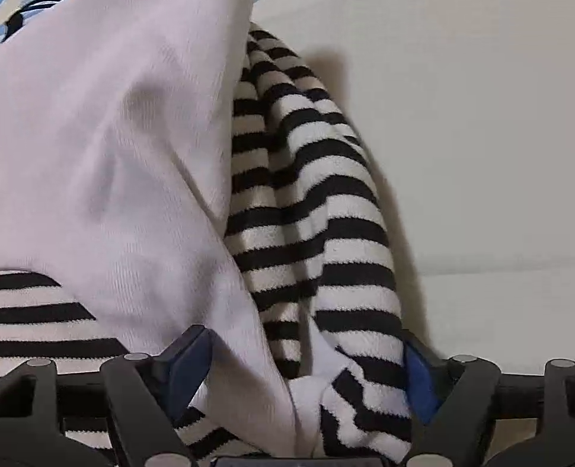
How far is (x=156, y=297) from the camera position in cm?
14.7

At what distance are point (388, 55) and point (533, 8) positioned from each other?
86 mm

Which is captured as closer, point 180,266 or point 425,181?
point 180,266

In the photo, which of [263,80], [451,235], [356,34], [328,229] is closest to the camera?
[328,229]

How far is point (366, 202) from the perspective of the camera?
0.147 meters

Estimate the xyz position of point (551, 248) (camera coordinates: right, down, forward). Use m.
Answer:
(0.101, 0.006, 0.149)

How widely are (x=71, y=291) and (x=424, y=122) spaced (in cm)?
16.7

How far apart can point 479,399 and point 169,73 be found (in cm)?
14.9

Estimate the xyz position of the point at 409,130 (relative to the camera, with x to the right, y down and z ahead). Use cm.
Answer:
(5.5, -4.7, 19.1)

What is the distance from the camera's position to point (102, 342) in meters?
0.151

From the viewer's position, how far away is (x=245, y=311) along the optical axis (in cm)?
14.1

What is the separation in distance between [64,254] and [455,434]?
0.154 meters

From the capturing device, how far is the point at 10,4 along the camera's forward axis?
21.97 inches

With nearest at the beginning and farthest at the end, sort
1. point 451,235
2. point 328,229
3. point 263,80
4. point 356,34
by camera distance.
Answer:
point 328,229 → point 451,235 → point 263,80 → point 356,34

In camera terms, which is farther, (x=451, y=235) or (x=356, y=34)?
(x=356, y=34)

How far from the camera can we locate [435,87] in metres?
0.193

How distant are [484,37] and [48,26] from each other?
0.229 metres

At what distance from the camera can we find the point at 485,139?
6.88 inches

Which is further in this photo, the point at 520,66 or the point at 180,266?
the point at 520,66

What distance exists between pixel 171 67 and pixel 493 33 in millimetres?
157

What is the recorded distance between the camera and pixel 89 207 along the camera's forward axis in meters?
0.160

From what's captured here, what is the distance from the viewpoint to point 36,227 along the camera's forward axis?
0.171 meters

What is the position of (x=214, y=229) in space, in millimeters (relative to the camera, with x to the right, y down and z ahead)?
(-25, -1, 148)
